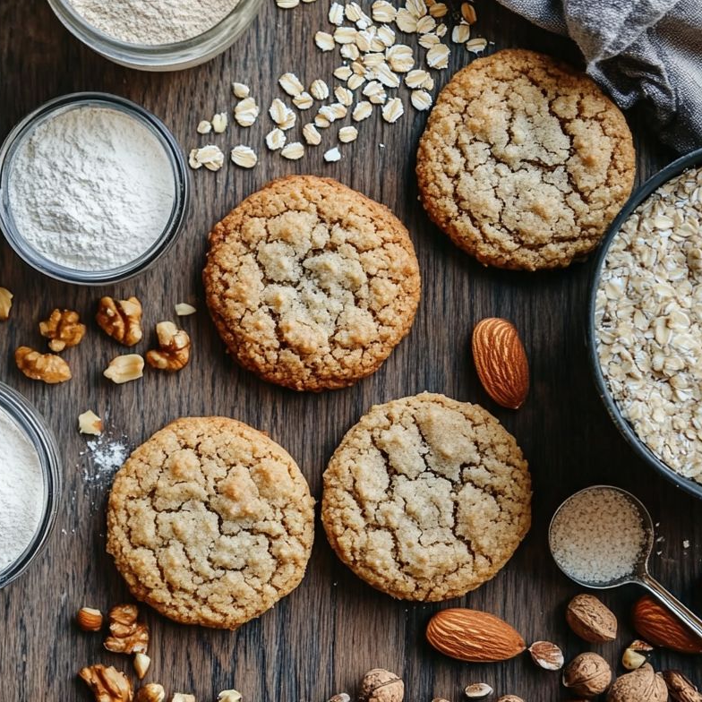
<question>What's the camera depth reading for the spot at (545, 158) in cm?</question>
<answer>39.9cm</answer>
<question>Based on this photo, what's the distance between the whole almond at (474, 636) and the metal measuring spoon at (669, 596) in cm?</question>
<answer>5.5cm</answer>
<question>Please report the distance between the lens and the baked cookie at (524, 160). Use cm.</question>
<answer>40.1cm</answer>
<question>I want to know how far the spot at (672, 129) is from the spot at (545, 158). Use cm.</question>
<answer>3.7cm</answer>
<question>how far the baked cookie at (524, 160) from the spot at (197, 23)
Use cm.</question>
<answer>9.7cm</answer>
<question>depth from camera for the whole almond at (474, 636)
Use cm.</question>
<answer>40.2cm</answer>
<question>Depth estimate for the spot at (635, 477), please. Use cm.</question>
<answer>40.7cm</answer>
